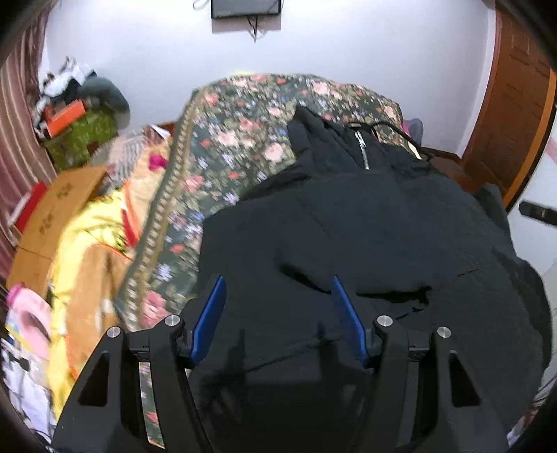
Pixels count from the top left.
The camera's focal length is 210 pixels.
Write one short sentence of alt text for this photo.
A dark garment lies spread over a floral cover, with a two-fingered gripper in the foreground.
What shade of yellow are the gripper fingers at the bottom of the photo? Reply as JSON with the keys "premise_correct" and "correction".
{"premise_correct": false, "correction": "The gripper fingers are blue and black, not yellow."}
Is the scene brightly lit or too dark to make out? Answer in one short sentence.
The scene is brightly lit and easy to make out.
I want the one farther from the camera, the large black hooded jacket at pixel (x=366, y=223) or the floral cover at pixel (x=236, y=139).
the floral cover
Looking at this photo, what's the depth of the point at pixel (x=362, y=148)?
approx. 30.5 centimeters
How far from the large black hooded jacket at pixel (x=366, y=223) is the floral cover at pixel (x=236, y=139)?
approx. 35.8 centimeters
